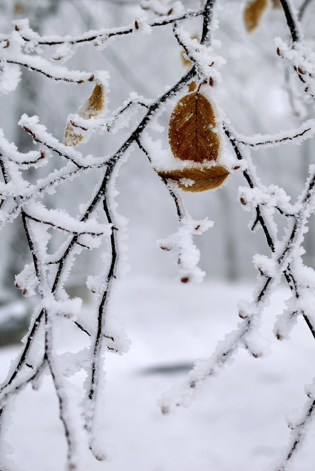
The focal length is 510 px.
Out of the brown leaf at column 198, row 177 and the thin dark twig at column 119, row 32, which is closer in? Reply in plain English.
Comparing how far the brown leaf at column 198, row 177 and the thin dark twig at column 119, row 32 are from the camera, the nearer is the brown leaf.
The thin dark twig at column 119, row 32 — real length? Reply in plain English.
The true length of the thin dark twig at column 119, row 32, not its pixel size, is 18.2 centimeters.
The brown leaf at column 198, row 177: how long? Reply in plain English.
The object referred to as the brown leaf at column 198, row 177 is roughly 5.6 centimeters long.
